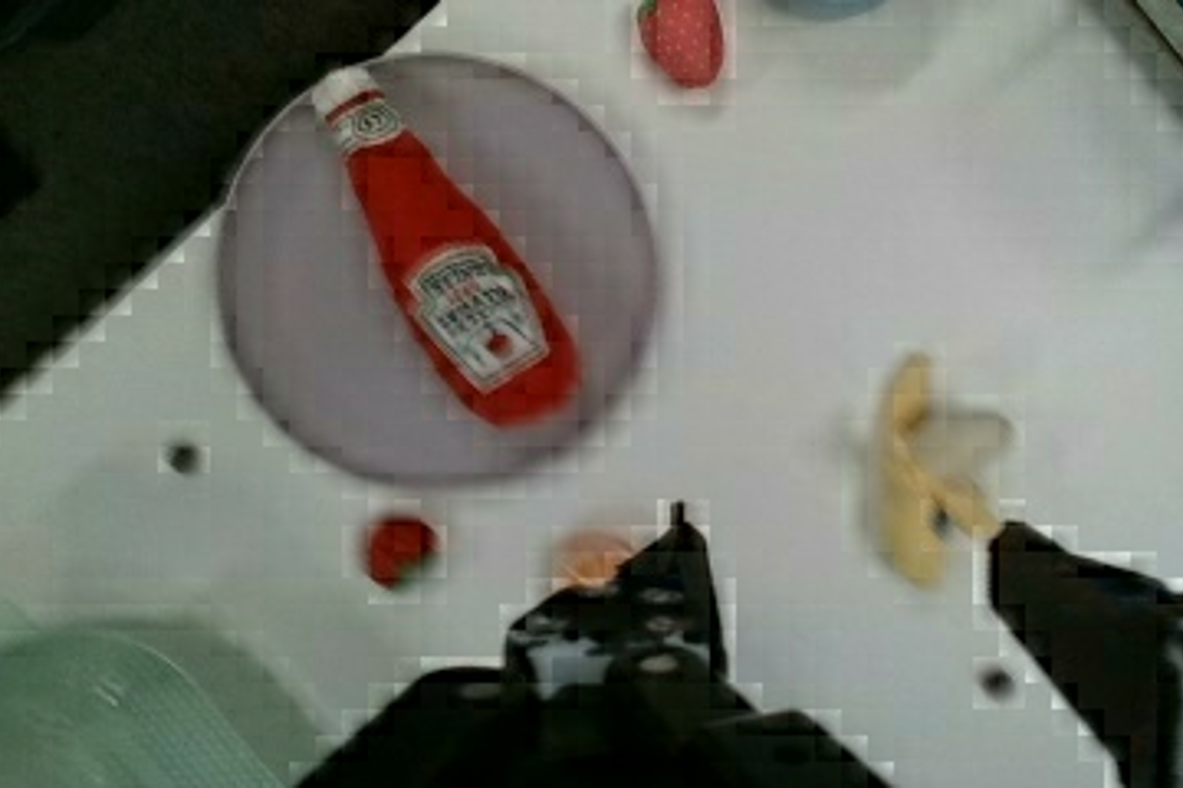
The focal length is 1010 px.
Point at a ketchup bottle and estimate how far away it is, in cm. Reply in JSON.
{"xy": [491, 336], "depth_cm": 55.4}
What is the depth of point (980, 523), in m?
0.611
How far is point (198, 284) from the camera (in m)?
0.593
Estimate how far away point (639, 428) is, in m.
0.604
